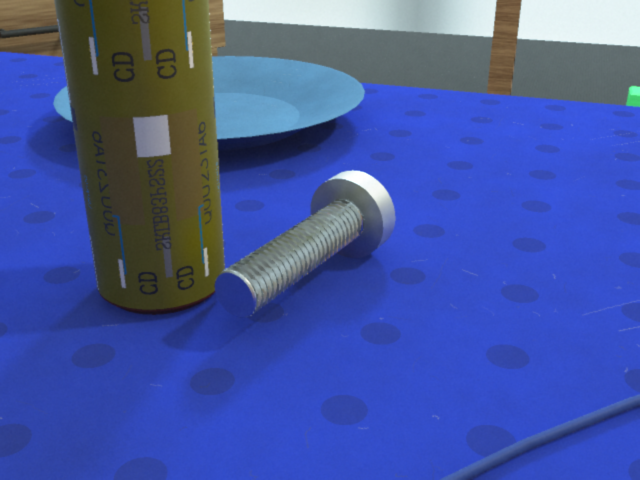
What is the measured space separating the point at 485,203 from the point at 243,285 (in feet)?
0.577

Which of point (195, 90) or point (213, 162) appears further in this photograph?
point (213, 162)

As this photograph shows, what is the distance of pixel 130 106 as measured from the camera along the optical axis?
25.8 centimetres

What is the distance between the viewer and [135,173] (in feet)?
0.880

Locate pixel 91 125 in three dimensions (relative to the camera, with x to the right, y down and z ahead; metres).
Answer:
(-0.080, -0.040, 0.265)

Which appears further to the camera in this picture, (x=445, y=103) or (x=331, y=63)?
(x=331, y=63)

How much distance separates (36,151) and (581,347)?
0.348m

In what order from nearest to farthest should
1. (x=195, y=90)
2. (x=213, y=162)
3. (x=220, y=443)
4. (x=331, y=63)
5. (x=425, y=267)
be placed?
(x=220, y=443) → (x=195, y=90) → (x=213, y=162) → (x=425, y=267) → (x=331, y=63)

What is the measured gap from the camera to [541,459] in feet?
0.744

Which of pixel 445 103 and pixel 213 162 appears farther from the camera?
pixel 445 103

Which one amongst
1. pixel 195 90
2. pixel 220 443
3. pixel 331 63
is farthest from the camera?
pixel 331 63

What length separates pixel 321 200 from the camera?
1.114 feet

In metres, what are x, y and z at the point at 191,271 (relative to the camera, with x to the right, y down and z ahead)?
(-0.050, 0.012, 0.293)

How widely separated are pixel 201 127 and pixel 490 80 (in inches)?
128.84

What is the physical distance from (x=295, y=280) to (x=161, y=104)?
8.5cm

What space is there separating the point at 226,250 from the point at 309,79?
0.258 metres

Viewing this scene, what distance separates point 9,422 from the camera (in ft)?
0.792

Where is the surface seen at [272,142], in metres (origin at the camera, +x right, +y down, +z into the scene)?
(-0.031, -0.063, 0.487)

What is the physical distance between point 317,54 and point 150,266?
163.67 inches

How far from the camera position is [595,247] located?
1.159 feet

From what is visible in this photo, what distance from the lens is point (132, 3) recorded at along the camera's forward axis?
0.243 metres

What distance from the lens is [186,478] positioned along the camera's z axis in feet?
0.720

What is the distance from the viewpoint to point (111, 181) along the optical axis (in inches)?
10.68
